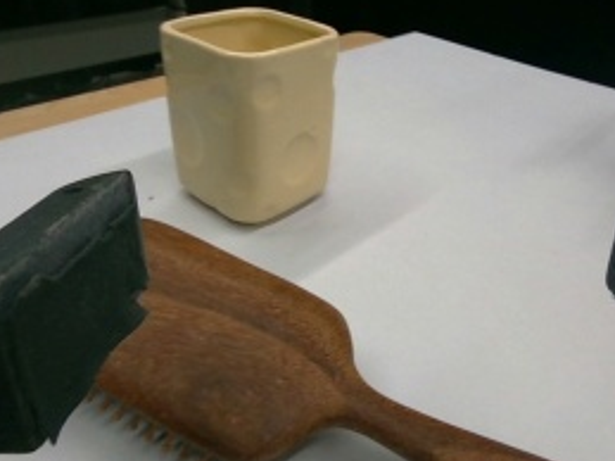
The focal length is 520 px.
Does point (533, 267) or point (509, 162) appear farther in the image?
point (509, 162)

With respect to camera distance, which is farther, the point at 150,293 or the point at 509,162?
the point at 509,162

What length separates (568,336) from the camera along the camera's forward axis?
261mm

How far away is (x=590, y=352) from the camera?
0.825ft

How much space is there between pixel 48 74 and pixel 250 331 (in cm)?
167.3

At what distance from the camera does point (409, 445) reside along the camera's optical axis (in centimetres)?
18.4

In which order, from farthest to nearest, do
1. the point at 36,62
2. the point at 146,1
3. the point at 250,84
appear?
1. the point at 146,1
2. the point at 36,62
3. the point at 250,84

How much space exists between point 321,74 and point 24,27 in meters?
1.612

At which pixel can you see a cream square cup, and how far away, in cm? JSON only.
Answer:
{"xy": [248, 108], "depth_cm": 27.2}

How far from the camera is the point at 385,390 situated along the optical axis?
232 millimetres

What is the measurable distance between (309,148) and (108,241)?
241 mm

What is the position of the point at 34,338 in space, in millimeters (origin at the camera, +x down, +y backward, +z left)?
(14, -68, 35)

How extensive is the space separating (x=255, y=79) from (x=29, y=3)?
63.21 inches

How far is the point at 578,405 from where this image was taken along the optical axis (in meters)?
0.227

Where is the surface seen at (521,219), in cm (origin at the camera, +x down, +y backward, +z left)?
(-0.7, -34.6, -14.7)

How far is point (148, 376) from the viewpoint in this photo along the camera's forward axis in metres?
0.189

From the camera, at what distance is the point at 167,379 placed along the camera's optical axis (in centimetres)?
18.9

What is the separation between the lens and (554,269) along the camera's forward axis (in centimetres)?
30.5
